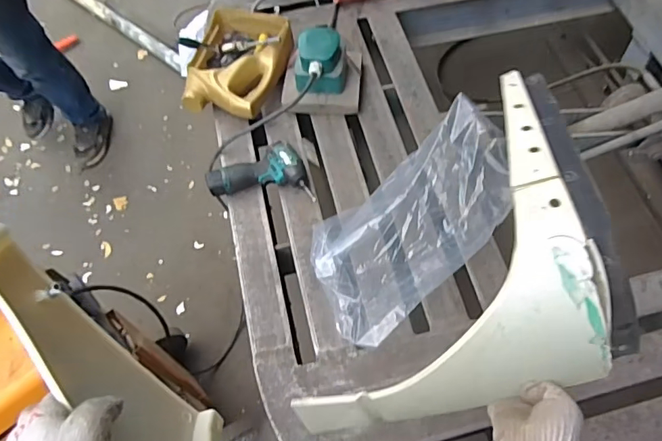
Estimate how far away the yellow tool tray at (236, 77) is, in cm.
119.8
